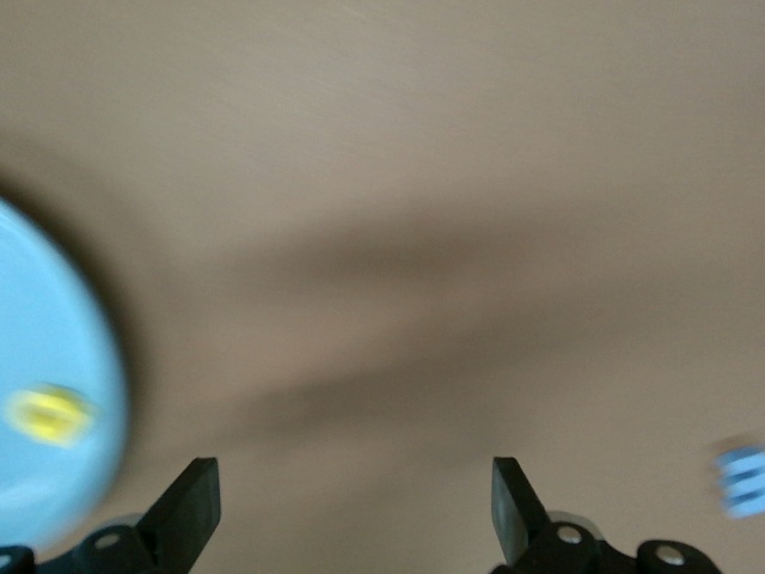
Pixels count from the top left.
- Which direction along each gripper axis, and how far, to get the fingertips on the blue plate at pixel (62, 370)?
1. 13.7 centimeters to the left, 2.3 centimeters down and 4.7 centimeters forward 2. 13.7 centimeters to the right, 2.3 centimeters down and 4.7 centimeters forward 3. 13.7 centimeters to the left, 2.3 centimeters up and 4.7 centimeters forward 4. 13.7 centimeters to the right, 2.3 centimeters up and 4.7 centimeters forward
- 3
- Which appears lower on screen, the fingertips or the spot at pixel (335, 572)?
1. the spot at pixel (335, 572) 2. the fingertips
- 1
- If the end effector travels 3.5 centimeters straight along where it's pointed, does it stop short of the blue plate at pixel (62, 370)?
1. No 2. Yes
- 2
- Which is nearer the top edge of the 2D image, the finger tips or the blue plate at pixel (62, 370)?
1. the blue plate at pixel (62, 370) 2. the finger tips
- 1
